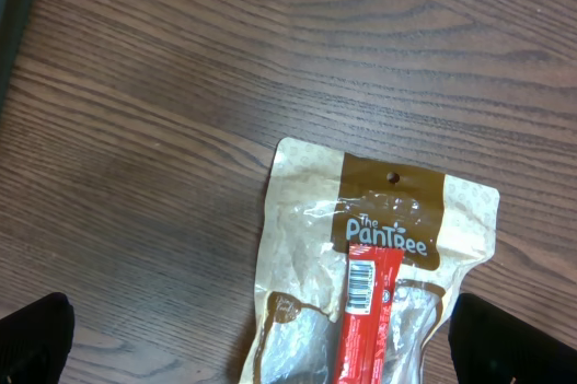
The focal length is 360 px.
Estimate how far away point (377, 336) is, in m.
0.216
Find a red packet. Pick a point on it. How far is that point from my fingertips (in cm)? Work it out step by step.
Where the fingertips would meet: pixel (252, 313), depth ≈ 9.5 cm
Red packet: pixel (372, 262), depth ≈ 21.3 cm
Forward = object depth - fingertip depth = 21.3 - 9.5 = 11.8 cm
Right of the fingertips ≈ 7.1 cm
Down from the fingertips ≈ 1.1 cm
Total distance = sqrt(forward^2 + right^2 + down^2) = sqrt(11.8^2 + 7.1^2 + 1.1^2) = 13.8 cm
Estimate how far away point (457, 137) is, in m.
0.235
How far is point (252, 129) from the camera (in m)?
0.231
